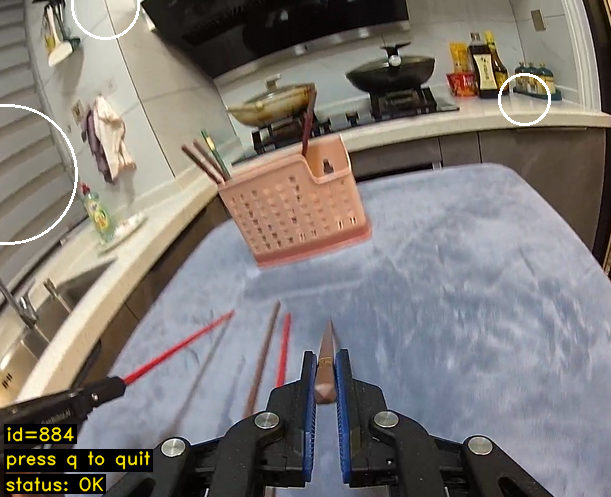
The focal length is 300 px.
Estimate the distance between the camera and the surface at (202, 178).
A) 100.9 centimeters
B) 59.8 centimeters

A)

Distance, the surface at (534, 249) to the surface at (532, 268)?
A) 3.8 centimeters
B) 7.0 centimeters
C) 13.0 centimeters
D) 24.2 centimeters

A)

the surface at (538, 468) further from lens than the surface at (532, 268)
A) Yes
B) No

B)

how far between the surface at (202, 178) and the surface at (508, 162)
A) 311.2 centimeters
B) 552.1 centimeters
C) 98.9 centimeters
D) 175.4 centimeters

C)

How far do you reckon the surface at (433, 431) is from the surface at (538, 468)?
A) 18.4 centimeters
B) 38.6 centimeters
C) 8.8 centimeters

C)

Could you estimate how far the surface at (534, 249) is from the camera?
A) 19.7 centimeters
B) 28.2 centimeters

B)

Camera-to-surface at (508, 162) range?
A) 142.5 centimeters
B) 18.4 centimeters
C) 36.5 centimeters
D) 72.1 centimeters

D)

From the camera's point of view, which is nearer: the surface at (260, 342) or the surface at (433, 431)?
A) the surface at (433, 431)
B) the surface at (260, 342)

A)

